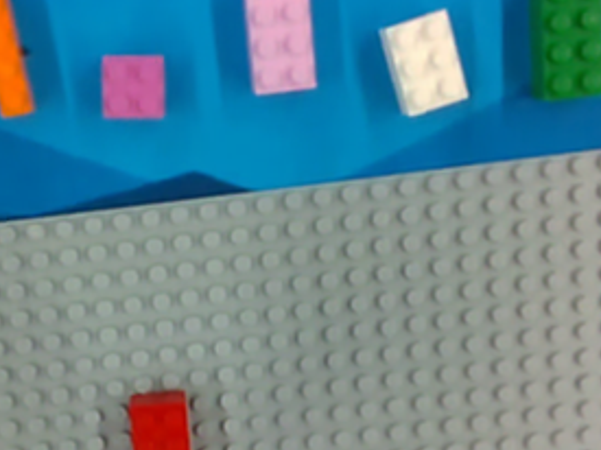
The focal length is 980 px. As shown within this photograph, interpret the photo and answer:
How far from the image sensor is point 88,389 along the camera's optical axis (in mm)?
275

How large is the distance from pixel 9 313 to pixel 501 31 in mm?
156

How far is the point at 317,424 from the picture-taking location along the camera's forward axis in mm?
288

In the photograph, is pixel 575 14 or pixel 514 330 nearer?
pixel 575 14

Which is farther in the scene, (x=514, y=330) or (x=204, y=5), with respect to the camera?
(x=514, y=330)

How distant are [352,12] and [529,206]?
0.074 m

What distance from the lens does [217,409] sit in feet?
0.929

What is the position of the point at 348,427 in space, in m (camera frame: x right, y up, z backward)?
(0.014, -0.059, -0.290)

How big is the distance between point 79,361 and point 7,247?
0.125ft

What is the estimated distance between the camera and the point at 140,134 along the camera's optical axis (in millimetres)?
267

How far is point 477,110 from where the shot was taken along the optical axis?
281mm

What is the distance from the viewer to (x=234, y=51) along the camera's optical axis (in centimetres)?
26.7

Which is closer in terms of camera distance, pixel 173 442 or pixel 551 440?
pixel 173 442

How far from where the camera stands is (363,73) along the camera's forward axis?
0.899 ft

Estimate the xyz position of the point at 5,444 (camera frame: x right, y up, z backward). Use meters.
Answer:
(-0.084, -0.063, -0.276)

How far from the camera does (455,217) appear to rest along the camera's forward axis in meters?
0.284

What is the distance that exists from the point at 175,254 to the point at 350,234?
0.049 metres

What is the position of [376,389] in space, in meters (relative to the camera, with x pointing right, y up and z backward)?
(0.022, -0.048, -0.290)

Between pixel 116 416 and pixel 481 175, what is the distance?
123 millimetres

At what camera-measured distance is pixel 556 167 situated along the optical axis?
0.284 meters

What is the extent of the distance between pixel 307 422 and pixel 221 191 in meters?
0.072
